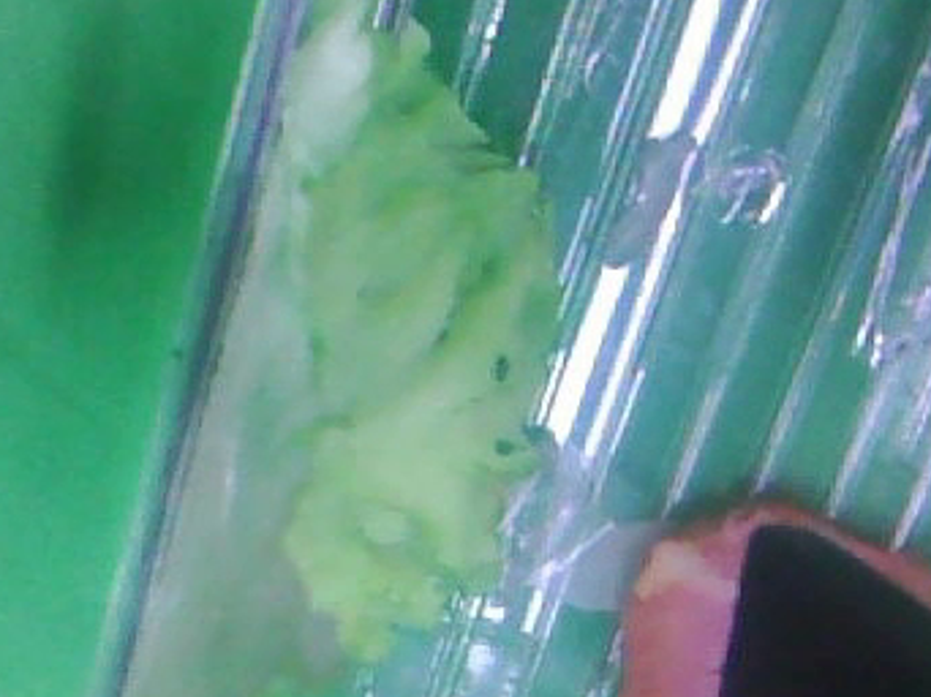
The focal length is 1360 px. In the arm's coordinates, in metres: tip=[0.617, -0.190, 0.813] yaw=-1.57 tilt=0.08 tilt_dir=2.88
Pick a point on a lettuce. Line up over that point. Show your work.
Lettuce: pixel (406, 374)
Where the gripper would land: (271, 289)
Error right in the image ≈ 0.017 m
Error up in the image ≈ -0.005 m
Image right, in the arm's axes = (cos(yaw), sin(yaw)) = (cos(-1.57), sin(-1.57)) = (0.001, -1.000)
Image up, in the arm's axes = (-sin(yaw), cos(yaw)) = (1.000, 0.001)
Move = error right * image right + error up * image up = 0.017 * (0.001, -1.000) + (-0.005) * (1.000, 0.001) = (-0.005, -0.017) m
Target = tip + move = (0.617, -0.190) + (-0.005, -0.017) = (0.612, -0.207) m
Length of the move = sqrt((-0.005)^2 + (-0.017)^2) = 0.018 m
Lined up already (within 0.02 m)? 0.018 < 0.02, so yes
